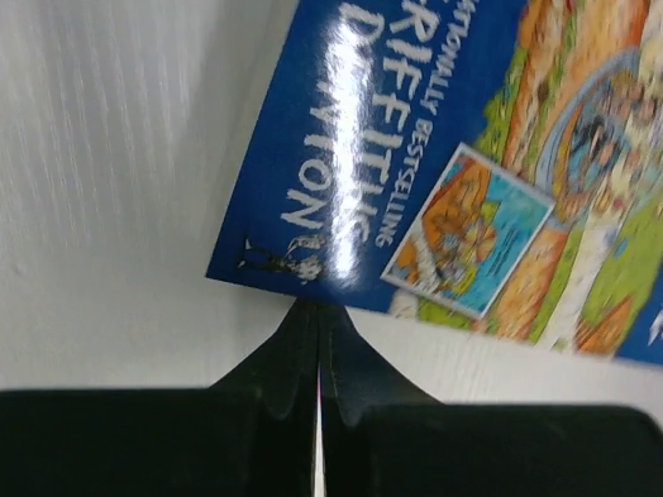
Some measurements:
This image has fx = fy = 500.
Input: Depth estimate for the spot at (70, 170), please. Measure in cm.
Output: 11.4cm.
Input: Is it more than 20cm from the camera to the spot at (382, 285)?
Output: Nope.
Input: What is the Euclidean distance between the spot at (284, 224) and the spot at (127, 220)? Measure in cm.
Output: 4.1cm.
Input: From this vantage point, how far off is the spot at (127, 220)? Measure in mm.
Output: 123mm.
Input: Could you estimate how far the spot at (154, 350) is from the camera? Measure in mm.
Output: 140mm.
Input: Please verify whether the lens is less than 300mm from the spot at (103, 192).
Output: Yep.
